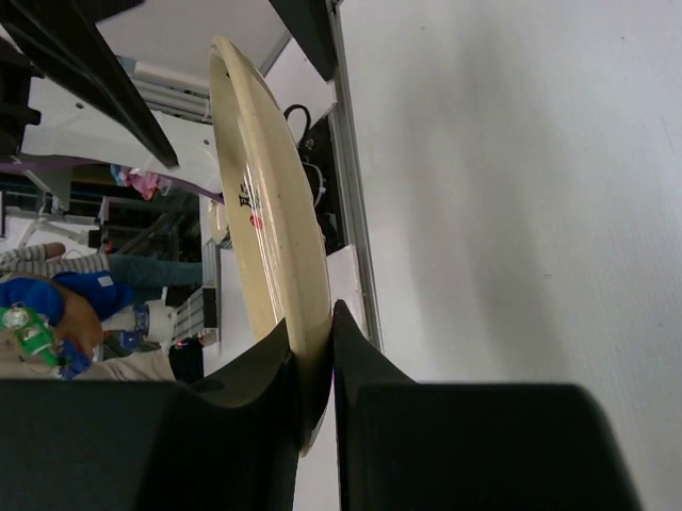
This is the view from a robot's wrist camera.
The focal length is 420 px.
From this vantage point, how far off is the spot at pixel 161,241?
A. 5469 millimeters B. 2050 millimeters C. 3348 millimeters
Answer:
C
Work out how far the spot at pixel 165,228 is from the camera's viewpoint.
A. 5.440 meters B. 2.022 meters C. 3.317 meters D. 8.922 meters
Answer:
C
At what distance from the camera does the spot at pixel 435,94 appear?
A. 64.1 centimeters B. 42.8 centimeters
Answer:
B
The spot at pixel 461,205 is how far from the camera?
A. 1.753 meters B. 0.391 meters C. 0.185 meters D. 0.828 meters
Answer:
B
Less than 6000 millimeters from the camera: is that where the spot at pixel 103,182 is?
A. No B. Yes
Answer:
B
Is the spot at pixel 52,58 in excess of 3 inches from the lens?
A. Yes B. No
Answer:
A
